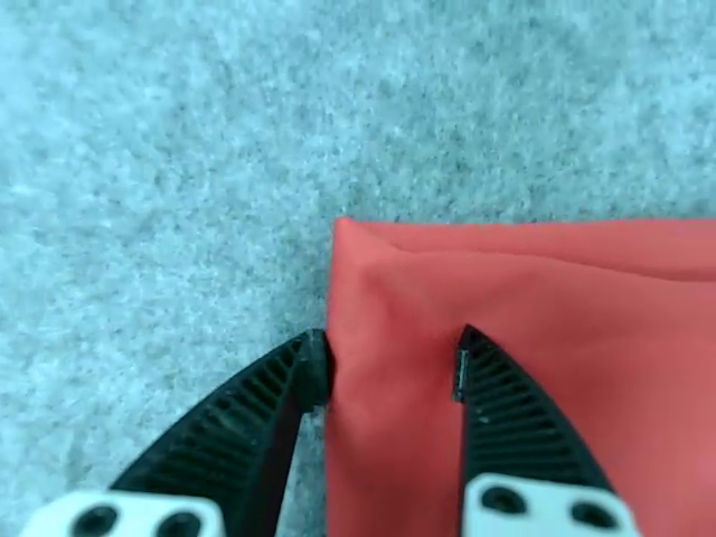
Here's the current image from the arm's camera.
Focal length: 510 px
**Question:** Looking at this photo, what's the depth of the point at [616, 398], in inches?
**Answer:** 5.1 inches

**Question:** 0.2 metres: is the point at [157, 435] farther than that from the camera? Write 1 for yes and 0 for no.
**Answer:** 0

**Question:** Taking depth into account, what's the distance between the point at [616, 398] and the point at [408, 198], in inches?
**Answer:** 2.9 inches

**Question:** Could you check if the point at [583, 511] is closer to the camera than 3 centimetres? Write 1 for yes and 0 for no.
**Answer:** 0

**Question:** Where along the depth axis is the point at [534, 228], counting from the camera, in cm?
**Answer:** 12.0 centimetres

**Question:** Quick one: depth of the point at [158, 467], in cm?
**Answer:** 8.3 centimetres

